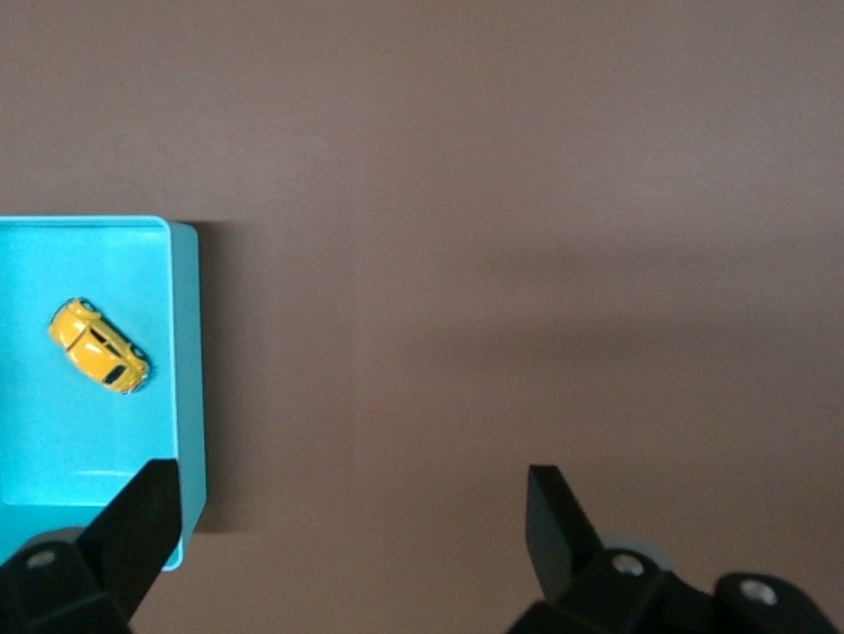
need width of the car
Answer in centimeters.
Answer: 5.1cm or so.
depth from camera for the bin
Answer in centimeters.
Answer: 57.0cm from the camera.
